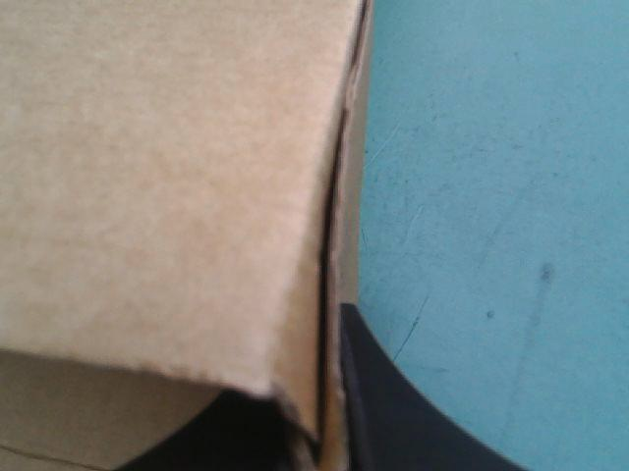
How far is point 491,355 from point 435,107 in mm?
149

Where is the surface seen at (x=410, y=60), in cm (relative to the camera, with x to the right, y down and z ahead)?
(6.3, -10.0, 31.8)

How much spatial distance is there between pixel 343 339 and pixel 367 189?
7.47 inches

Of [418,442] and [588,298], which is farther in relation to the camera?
[588,298]

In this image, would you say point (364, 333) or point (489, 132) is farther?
point (489, 132)

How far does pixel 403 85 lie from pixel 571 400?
0.198 metres

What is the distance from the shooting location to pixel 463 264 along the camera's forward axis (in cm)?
25.8

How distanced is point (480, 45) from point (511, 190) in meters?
0.106

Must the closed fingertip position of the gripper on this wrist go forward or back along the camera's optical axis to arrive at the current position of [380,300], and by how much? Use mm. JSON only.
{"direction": "forward", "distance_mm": 132}

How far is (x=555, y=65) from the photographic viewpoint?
0.303 metres

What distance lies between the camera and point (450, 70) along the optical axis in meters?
0.311

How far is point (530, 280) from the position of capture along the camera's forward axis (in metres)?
0.251

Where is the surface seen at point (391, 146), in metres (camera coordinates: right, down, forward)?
(0.047, -0.040, 0.293)

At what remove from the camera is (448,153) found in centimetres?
28.7

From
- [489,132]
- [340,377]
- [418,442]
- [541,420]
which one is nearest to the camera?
[418,442]

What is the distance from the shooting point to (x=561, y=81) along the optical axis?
0.977 ft

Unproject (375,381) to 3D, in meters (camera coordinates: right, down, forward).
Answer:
(0.011, 0.029, 0.084)

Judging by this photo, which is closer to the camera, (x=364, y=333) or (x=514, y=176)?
(x=364, y=333)

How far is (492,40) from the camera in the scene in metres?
0.317

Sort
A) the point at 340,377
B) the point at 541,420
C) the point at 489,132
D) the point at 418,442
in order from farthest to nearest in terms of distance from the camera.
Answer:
the point at 489,132
the point at 541,420
the point at 340,377
the point at 418,442

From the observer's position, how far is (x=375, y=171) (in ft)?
0.943

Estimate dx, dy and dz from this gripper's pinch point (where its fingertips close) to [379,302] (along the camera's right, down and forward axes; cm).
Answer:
(3.3, 1.5, 13.2)

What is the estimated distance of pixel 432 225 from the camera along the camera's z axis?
0.269 m

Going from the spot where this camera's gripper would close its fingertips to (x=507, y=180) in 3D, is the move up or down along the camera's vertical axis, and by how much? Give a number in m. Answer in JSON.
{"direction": "up", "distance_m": 0.051}

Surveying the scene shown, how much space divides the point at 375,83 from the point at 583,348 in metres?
0.190

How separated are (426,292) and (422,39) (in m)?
0.172

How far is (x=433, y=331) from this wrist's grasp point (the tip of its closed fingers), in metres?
0.139
